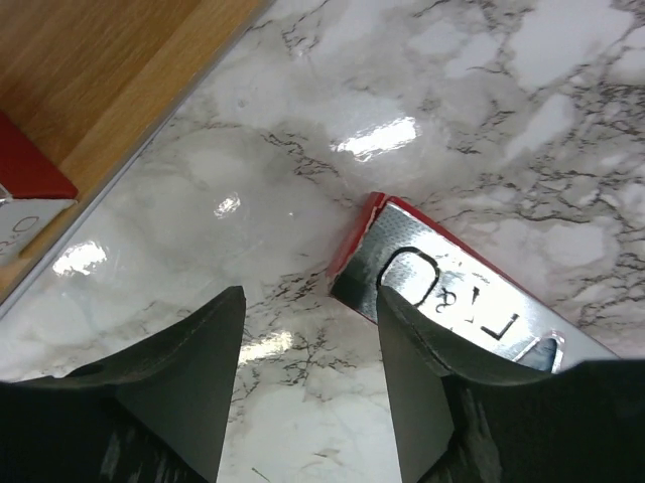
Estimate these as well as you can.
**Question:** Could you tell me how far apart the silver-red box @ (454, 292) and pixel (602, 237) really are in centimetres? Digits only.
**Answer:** 9.9

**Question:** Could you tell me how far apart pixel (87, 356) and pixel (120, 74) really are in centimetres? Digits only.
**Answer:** 14.9

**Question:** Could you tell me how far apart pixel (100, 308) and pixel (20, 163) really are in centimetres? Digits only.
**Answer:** 8.3

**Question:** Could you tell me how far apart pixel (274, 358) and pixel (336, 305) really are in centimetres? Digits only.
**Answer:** 4.5

